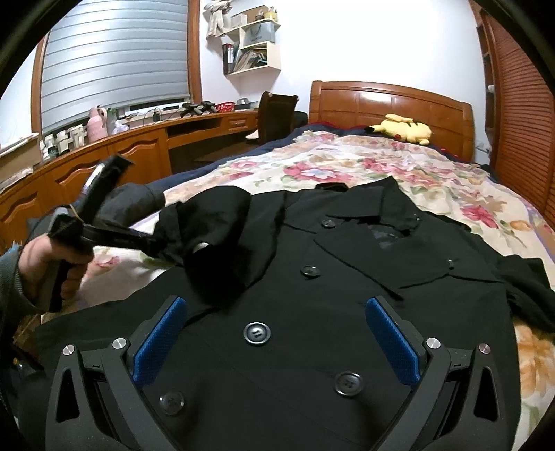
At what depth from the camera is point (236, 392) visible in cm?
13.2

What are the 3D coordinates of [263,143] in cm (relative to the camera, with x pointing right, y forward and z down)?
(-8.3, 124.5, -56.9)

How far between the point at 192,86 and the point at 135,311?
1.908 m

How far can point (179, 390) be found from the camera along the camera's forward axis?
0.129 meters

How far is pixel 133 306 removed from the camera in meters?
0.211

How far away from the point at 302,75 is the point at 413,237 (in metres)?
1.889

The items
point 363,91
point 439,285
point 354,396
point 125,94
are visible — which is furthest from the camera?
point 363,91

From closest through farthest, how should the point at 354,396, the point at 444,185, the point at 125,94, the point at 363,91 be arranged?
1. the point at 354,396
2. the point at 444,185
3. the point at 125,94
4. the point at 363,91

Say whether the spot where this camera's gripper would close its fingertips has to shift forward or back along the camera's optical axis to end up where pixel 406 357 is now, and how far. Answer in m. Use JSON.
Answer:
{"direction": "back", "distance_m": 0.065}

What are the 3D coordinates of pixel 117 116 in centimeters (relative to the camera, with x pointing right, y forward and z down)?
(-113.8, 102.6, -84.3)

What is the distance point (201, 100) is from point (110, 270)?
70.48 inches

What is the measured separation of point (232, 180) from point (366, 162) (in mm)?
557

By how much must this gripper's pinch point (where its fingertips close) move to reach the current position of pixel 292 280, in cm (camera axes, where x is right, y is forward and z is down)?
(1.7, 11.4, 1.5)

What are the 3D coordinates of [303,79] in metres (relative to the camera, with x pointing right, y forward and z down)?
(0.238, 1.548, -1.394)

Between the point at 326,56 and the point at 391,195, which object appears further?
the point at 326,56

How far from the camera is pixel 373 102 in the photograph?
1.317m

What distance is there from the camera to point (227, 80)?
167.8 centimetres

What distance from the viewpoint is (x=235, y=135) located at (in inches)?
62.11

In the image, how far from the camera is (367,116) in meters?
1.377

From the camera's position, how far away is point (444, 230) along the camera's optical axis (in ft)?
1.017

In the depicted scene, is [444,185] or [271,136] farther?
[271,136]

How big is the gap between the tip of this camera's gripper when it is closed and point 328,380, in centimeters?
8.6

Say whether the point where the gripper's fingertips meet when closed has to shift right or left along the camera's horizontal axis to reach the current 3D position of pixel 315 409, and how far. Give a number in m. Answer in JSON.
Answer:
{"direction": "right", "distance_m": 0.027}

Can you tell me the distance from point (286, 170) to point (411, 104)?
134.9 cm

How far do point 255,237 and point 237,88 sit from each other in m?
2.169

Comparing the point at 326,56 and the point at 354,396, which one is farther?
the point at 326,56

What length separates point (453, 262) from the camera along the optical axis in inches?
9.21
